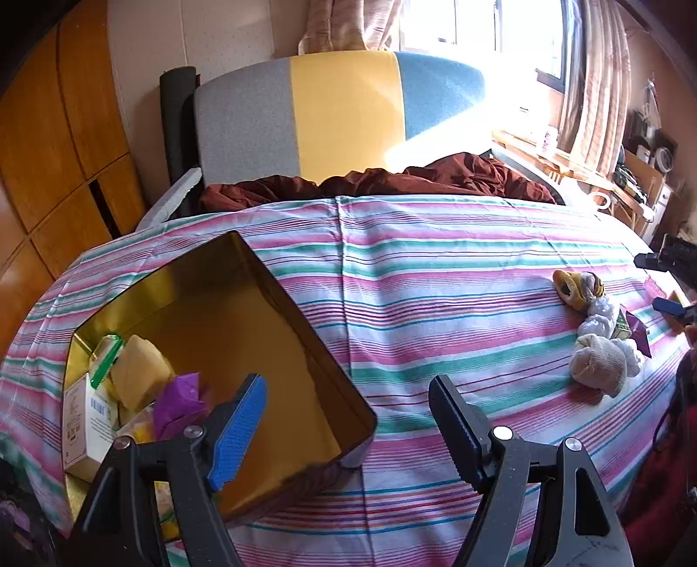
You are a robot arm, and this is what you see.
In this image, the dark red cloth at (392, 179) is behind the purple wrapper at (179, 404) by roughly 277 millimetres.
Straight-line distance, the gold tin box at (279, 314) to the dark red cloth at (392, 179): 333 millimetres.
distance from the yellow sponge at (140, 371) to the spot at (528, 355) is roughly 374 millimetres
Measured from the camera, the gold tin box at (279, 314) is 269 millimetres away.
Between the yellow sponge at (140, 371) and the spot at (405, 211), the one that lies farther from the camera is the spot at (405, 211).
From where the picture was taken, the spot at (528, 355) is about 216 millimetres away.
Of the spot at (448, 172) and the spot at (363, 228), the one farther from the camera is the spot at (448, 172).
